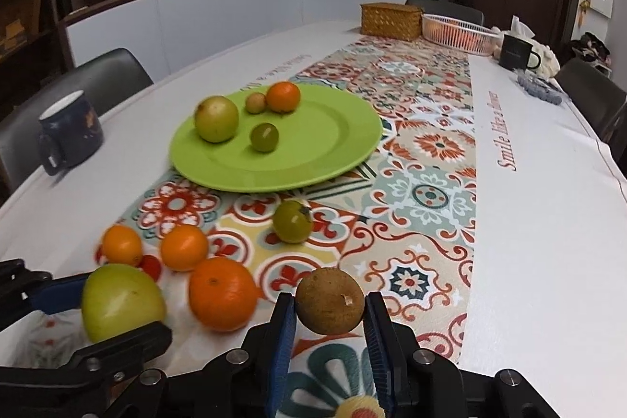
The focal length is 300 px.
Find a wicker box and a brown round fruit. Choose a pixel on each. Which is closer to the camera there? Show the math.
Wicker box: at (382, 19), depth ≈ 69.0 cm
Brown round fruit: at (329, 299), depth ≈ 10.8 cm
Compare the depths: 10.8 < 69.0
Closer: brown round fruit
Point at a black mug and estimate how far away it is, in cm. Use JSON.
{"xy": [515, 50], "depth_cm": 57.1}
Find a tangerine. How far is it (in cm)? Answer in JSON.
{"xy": [222, 288], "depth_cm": 14.3}
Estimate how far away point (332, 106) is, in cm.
33.3
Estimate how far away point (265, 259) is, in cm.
19.8
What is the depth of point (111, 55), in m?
0.424
